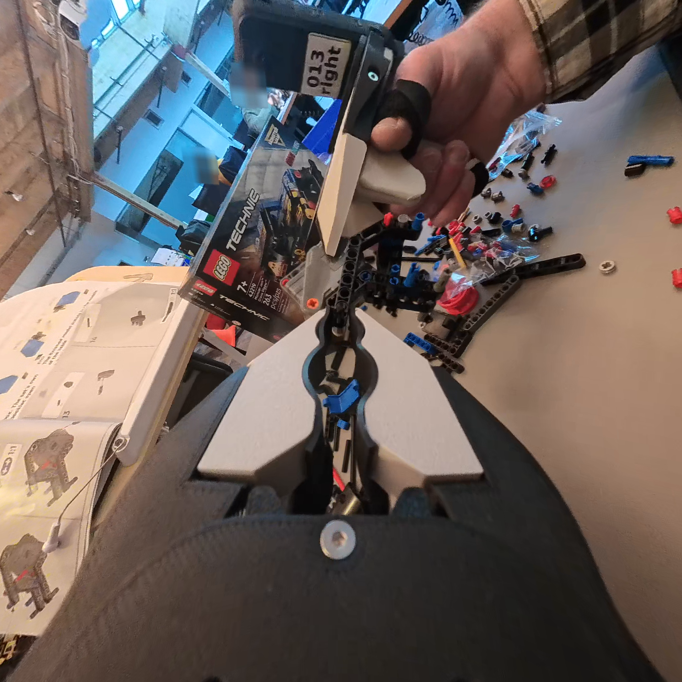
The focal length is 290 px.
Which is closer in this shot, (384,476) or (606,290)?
(384,476)

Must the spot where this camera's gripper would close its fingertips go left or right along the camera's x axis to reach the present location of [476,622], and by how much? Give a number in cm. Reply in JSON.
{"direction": "right", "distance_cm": 1.9}

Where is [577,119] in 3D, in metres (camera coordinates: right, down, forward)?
(0.203, -0.189, 0.245)

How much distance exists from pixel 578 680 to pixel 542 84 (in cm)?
29.2

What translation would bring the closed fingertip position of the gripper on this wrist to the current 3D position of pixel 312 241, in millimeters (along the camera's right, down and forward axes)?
(-35, -107, 198)

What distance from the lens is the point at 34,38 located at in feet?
11.599

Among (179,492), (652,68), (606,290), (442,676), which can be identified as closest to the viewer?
(442,676)

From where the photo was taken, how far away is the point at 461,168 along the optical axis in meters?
0.197

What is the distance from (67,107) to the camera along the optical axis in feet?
13.918

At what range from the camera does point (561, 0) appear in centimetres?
16.8

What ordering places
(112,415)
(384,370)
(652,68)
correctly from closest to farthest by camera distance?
(384,370)
(652,68)
(112,415)

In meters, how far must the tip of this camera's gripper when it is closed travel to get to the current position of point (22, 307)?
0.535

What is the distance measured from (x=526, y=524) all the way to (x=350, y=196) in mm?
156

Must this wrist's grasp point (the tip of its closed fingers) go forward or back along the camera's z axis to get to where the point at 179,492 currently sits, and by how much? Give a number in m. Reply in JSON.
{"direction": "back", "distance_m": 0.092}

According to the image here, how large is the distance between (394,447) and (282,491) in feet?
0.097

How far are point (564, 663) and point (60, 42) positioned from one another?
6.257 m

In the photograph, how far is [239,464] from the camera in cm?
6.5

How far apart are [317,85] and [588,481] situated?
0.315 meters

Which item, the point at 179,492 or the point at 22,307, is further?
the point at 22,307

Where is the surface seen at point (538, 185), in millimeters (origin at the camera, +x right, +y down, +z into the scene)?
(170, -134, 247)

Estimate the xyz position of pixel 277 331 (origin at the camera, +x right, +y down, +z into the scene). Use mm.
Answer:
(-79, -12, 358)

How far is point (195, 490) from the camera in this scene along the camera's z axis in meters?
0.060

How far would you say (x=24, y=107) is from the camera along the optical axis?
400.6 cm

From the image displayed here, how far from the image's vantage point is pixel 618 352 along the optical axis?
163mm

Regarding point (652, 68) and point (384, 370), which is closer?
point (384, 370)

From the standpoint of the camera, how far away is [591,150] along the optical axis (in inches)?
8.82

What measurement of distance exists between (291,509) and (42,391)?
30.6cm
